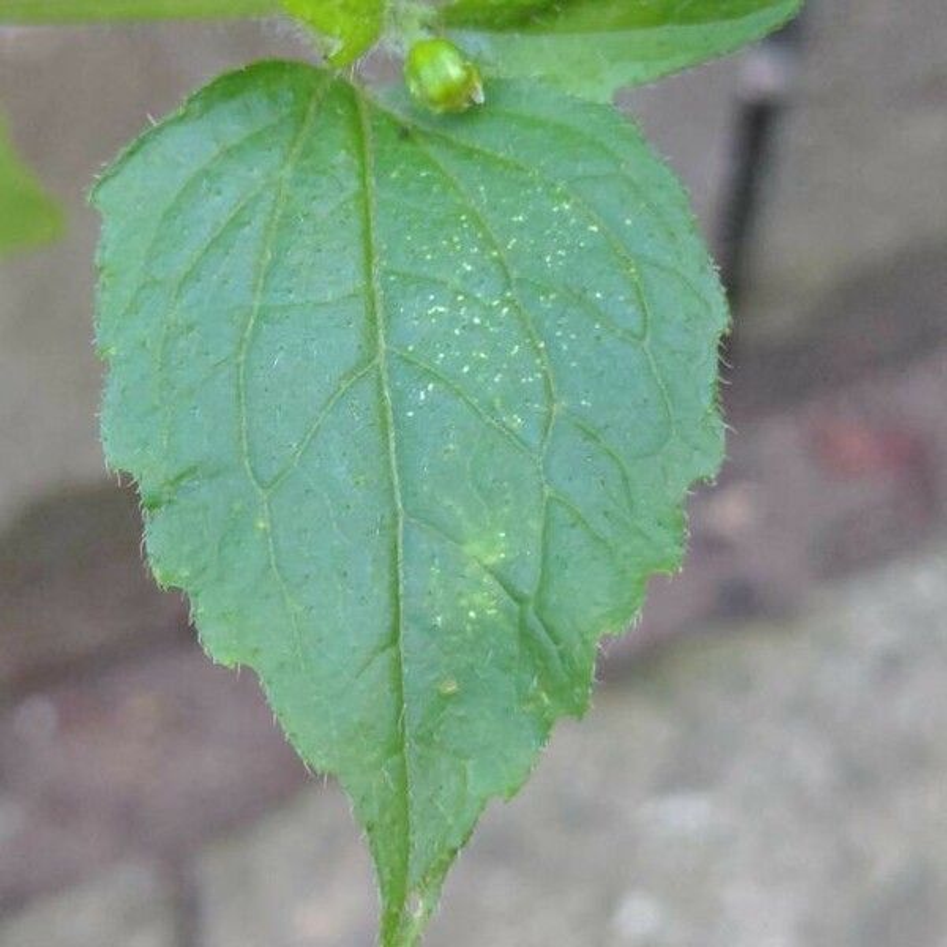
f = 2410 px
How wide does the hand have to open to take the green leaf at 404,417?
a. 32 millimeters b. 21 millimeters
a
